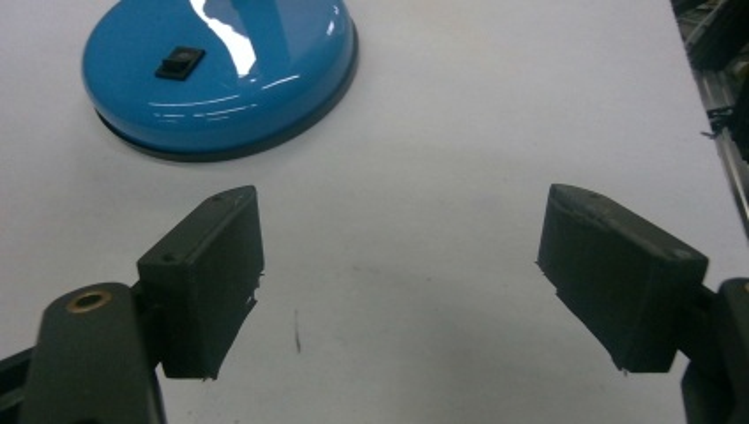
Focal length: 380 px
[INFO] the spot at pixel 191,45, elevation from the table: 1.0 inches
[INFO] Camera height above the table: 5.4 inches
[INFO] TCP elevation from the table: 1.5 inches
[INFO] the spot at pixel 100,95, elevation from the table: 0.8 inches
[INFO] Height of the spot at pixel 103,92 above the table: 0.9 inches
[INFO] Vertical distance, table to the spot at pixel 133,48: 1.0 inches
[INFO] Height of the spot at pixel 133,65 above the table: 1.0 inches
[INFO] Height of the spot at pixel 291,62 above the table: 0.9 inches
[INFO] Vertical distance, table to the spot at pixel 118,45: 1.0 inches
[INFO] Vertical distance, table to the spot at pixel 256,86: 0.9 inches
